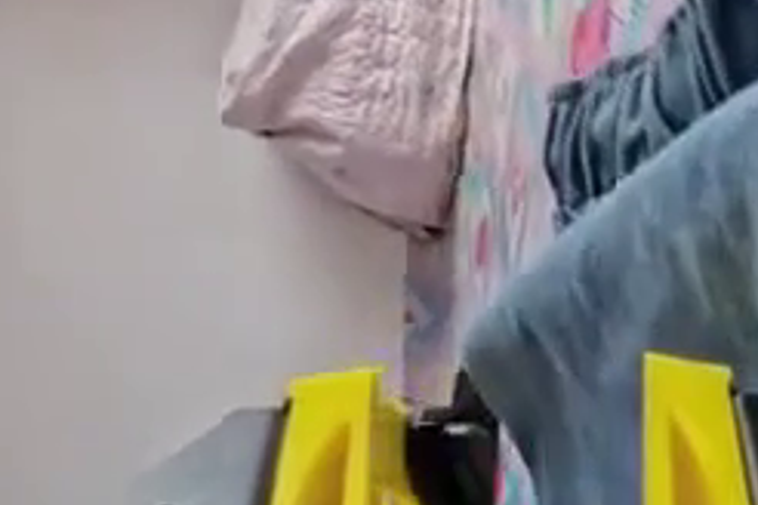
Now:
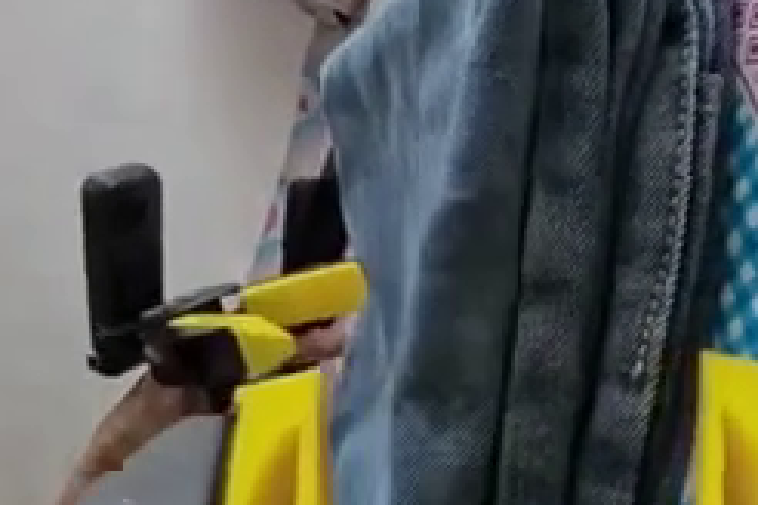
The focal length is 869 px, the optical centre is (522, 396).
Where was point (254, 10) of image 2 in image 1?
[345, 239]
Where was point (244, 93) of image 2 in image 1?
[351, 320]
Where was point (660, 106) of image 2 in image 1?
out of view
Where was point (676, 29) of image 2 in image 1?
out of view
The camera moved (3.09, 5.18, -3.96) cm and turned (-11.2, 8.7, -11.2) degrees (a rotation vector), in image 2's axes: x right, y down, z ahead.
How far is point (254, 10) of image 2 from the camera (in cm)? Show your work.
Match in image 1: (345, 239)
Lens distortion: too large to triangulate
Depth ≈ 207.1 cm
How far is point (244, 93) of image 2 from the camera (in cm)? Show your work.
Match in image 1: (351, 320)
Lens distortion: too large to triangulate
Depth ≈ 213.4 cm
